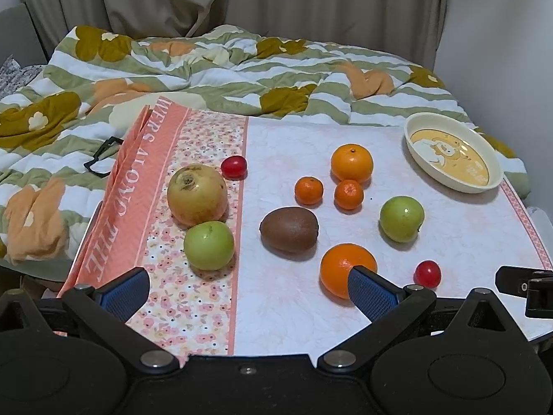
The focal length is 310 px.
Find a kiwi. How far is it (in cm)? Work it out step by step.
Location: (288, 229)
Edges: (260, 230), (318, 230)
Size in the image = 318 - 260 = 58 px
Physical size ~ 6.3 cm
Depth = focal length * physical size / size in the image = 310 * 6.3 / 58 = 33.7 cm
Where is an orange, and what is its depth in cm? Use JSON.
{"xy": [336, 262], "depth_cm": 28.7}
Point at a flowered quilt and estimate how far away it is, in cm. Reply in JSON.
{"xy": [9, 189], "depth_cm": 66.7}
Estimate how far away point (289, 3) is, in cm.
129.8
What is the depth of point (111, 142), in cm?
78.2
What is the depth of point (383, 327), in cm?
7.4
